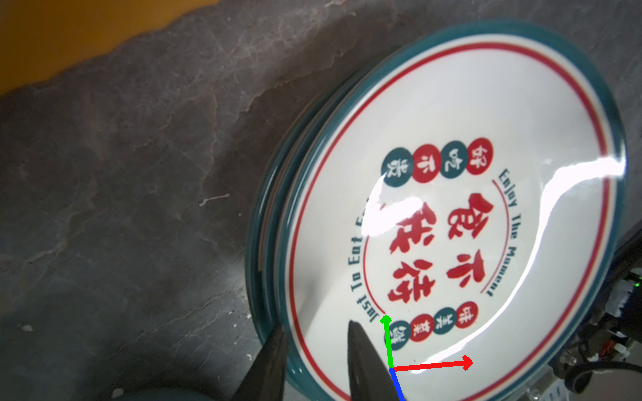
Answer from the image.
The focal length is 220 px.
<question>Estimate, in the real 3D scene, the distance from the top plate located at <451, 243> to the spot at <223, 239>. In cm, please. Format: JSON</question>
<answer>{"answer_cm": 13.1}</answer>
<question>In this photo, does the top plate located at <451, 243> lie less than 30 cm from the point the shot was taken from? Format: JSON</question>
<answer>{"answer": true}</answer>
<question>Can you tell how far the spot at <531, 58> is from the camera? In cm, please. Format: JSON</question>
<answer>{"answer_cm": 10.1}</answer>
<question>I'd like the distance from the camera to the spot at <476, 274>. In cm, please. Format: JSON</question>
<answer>{"answer_cm": 14.1}</answer>
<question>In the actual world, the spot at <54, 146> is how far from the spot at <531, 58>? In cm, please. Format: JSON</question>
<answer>{"answer_cm": 21.2}</answer>
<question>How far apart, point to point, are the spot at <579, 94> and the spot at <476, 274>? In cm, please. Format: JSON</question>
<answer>{"answer_cm": 10.2}</answer>
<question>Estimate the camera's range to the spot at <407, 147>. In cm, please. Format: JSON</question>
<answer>{"answer_cm": 10.9}</answer>
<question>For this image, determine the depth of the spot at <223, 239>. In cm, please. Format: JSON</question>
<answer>{"answer_cm": 12.2}</answer>
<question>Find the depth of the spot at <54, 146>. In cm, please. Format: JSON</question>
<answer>{"answer_cm": 9.5}</answer>
